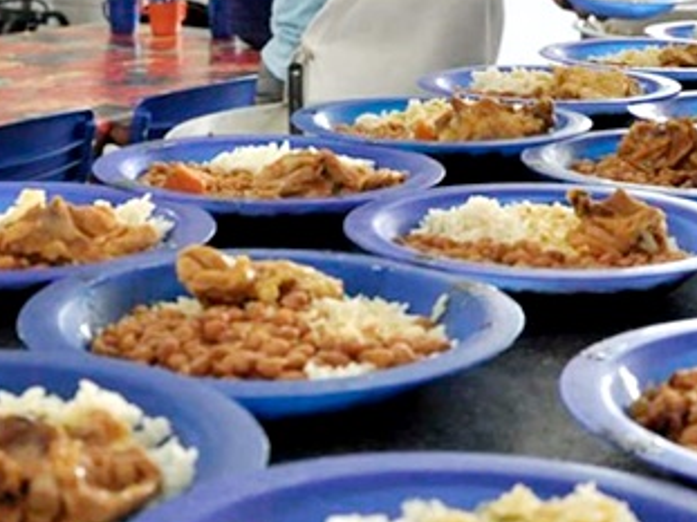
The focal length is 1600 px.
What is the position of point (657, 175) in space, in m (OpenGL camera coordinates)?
(0.41, 0.11, -2.11)

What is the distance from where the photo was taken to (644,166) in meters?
2.14

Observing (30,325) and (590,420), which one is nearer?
(590,420)

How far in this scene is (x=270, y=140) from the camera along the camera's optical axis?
2306mm

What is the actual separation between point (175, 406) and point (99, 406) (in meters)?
0.07

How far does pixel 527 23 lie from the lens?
13.8ft

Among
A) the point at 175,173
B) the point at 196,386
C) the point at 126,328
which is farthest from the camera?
the point at 175,173

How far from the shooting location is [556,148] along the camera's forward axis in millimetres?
2272

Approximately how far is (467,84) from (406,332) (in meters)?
1.39

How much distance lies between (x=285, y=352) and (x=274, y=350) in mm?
10

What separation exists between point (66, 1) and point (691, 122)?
226 inches

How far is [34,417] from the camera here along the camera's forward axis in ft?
3.81

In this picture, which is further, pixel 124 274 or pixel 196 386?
pixel 124 274

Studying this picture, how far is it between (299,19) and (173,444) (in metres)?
2.07

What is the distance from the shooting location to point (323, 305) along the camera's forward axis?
60.4 inches

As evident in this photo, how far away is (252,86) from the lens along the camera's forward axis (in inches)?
137

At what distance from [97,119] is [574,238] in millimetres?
1987

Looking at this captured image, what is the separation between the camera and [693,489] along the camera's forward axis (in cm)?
116

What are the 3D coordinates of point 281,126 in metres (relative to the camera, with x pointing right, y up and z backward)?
(-0.12, 0.25, -2.98)

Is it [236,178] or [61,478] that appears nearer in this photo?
[61,478]

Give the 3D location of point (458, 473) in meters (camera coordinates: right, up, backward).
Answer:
(0.08, -0.15, -1.10)

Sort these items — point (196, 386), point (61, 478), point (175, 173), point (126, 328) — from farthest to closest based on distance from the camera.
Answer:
point (175, 173) → point (126, 328) → point (196, 386) → point (61, 478)

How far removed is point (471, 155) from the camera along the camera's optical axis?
7.70 feet
